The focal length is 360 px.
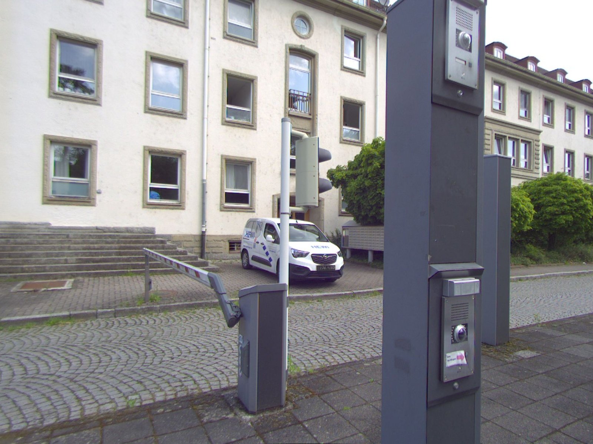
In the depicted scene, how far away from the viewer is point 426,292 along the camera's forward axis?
978 centimetres

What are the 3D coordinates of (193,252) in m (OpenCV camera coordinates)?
(-3.44, 0.97, 12.32)

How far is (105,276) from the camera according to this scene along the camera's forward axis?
9.93m

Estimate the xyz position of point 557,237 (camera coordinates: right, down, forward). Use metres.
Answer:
(15.81, 0.93, 21.52)

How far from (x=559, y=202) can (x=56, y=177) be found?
21.7 m

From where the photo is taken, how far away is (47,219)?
12701 millimetres

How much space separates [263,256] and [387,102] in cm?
989

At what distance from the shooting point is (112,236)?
1178cm

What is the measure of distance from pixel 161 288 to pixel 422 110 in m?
8.68

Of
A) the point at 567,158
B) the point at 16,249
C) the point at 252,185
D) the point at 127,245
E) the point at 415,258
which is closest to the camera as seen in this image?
the point at 16,249

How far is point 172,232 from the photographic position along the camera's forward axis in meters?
14.5

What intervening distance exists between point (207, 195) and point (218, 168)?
3.86 ft

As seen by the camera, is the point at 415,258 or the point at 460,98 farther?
the point at 415,258

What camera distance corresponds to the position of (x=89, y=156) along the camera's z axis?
1322 centimetres

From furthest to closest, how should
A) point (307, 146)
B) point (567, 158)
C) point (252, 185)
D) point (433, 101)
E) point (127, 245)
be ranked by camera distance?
point (567, 158) > point (252, 185) > point (127, 245) > point (307, 146) > point (433, 101)

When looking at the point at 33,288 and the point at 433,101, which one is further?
the point at 33,288

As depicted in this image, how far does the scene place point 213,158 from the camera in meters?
15.2

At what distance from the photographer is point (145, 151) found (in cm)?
1403

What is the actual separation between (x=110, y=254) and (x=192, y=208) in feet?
14.6

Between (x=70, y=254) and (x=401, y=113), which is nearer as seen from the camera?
(x=401, y=113)

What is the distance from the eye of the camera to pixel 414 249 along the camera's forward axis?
16546 millimetres

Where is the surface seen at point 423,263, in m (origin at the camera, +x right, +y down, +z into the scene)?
(4.90, 1.57, 13.93)

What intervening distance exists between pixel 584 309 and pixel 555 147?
2578 centimetres
